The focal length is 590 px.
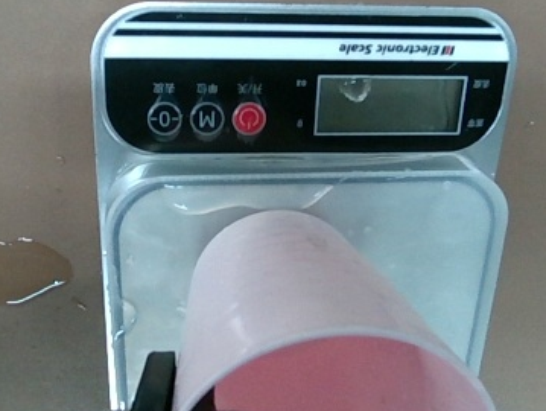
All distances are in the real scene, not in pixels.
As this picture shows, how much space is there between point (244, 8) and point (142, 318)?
114 mm

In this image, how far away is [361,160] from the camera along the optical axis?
214 mm

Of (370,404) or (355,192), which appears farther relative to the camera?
(355,192)

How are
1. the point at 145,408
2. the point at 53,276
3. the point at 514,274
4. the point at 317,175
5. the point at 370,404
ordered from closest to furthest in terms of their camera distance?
1. the point at 145,408
2. the point at 370,404
3. the point at 317,175
4. the point at 53,276
5. the point at 514,274

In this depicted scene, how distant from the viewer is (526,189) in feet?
0.84

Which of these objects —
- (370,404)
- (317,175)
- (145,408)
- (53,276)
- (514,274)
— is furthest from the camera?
(514,274)

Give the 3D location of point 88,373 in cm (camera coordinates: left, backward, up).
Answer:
(8.1, -25.8, -7.4)

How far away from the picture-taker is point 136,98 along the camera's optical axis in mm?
193

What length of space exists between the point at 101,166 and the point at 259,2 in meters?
0.08

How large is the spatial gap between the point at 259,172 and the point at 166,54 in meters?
0.05

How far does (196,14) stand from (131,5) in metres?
0.03

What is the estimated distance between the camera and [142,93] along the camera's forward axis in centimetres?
19.3

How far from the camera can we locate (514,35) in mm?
229

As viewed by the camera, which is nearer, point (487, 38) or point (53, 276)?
point (487, 38)

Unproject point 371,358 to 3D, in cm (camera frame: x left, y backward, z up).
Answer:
(-2.9, -18.3, -4.6)

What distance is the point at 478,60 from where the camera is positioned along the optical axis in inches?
8.02

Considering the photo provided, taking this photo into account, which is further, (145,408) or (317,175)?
(317,175)

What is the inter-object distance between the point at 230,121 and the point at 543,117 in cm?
13.1

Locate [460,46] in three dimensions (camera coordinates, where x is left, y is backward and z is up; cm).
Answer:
(-6.2, -20.1, 5.4)

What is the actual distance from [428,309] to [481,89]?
8.2cm

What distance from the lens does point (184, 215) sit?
0.653 ft

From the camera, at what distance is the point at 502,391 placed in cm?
30.1

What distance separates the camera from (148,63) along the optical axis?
0.621 feet
